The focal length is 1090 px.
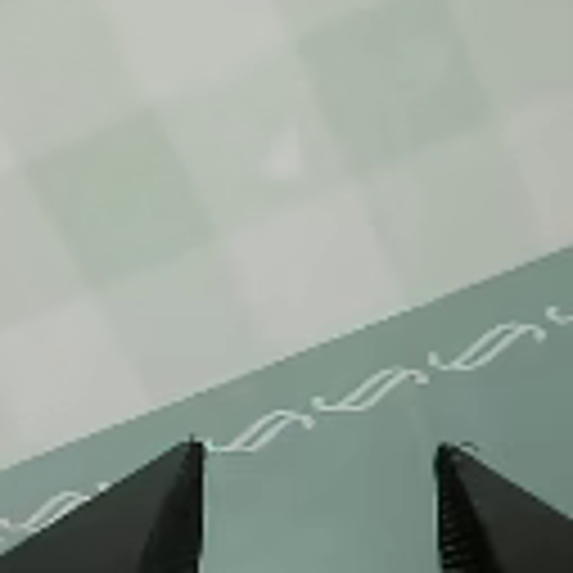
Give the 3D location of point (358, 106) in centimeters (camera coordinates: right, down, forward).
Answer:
(1.9, -4.7, 28.2)

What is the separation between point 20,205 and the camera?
30.0 centimetres

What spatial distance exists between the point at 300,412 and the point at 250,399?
0.049 feet

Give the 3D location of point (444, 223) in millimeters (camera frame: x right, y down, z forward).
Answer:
(42, -17, 290)

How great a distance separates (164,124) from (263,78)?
2.9 centimetres

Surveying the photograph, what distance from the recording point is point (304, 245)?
29.6 centimetres

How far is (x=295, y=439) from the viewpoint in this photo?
0.316 meters

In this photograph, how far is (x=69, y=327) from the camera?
12.23 inches

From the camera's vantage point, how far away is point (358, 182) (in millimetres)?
288

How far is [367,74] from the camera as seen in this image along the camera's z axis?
279mm

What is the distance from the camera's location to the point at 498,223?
0.288m

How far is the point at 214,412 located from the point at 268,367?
0.071 feet

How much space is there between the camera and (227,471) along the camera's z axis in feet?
1.054

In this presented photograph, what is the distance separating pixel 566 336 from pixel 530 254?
1.02 inches

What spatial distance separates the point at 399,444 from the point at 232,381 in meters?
0.052

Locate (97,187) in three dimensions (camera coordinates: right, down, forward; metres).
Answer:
(-0.051, -0.027, 0.296)

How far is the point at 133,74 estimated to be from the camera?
0.285 m

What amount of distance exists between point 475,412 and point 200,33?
129mm
